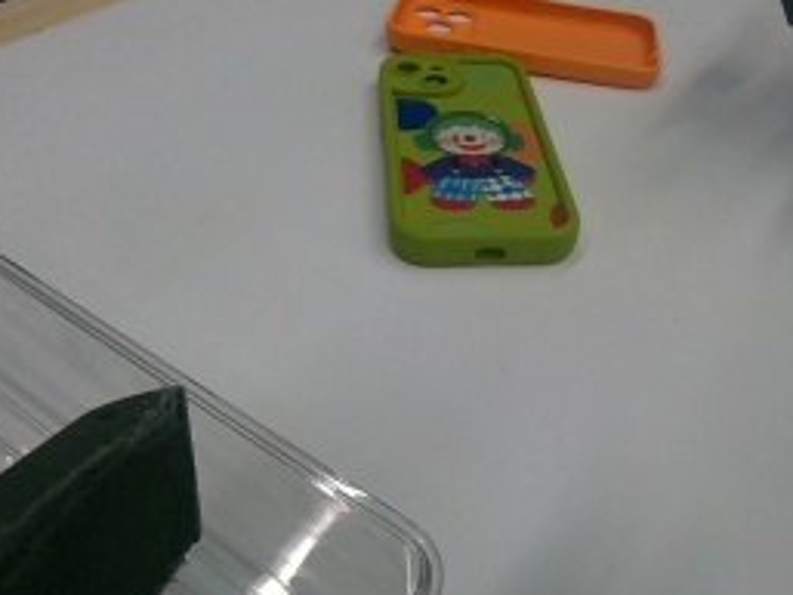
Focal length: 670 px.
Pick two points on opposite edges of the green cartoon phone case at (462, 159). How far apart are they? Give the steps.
True size ~ 7.5 cm
Edge pixels: (385, 165), (554, 152)
Size in the image = sqrt((554 - 385)**2 + (165 - 152)**2) = 169 px
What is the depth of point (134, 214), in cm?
26.8
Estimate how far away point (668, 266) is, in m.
0.272
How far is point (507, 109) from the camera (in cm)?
32.0
